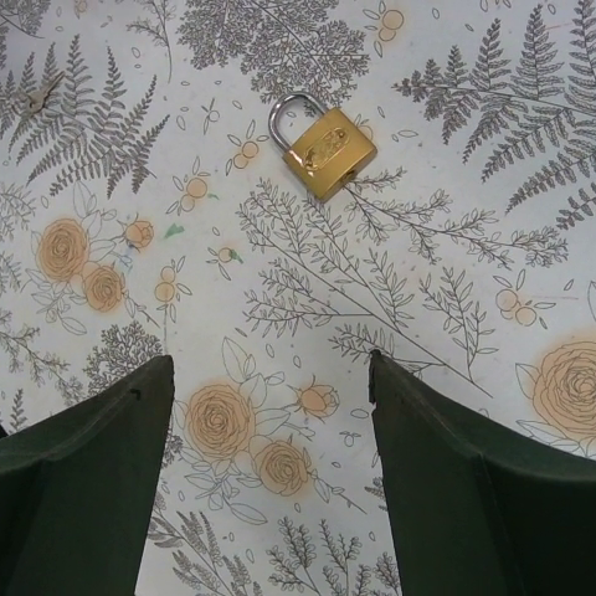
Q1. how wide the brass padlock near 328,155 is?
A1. ~0.035 metres.

